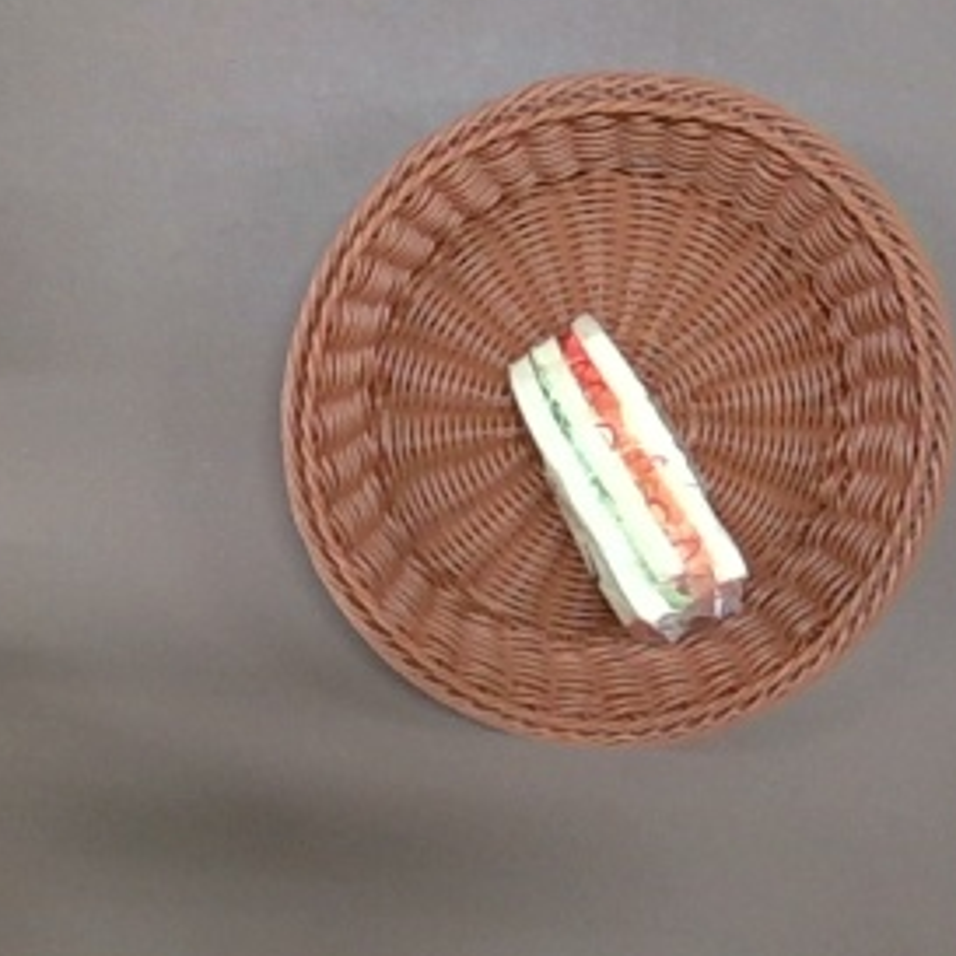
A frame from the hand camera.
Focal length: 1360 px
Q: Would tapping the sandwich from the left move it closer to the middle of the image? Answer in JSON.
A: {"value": "no"}
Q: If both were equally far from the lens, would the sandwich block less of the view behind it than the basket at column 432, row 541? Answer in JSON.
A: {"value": "yes"}
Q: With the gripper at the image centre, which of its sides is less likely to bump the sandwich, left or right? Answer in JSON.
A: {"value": "left"}
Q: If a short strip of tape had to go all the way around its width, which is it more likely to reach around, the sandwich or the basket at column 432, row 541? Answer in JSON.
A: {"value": "the sandwich"}
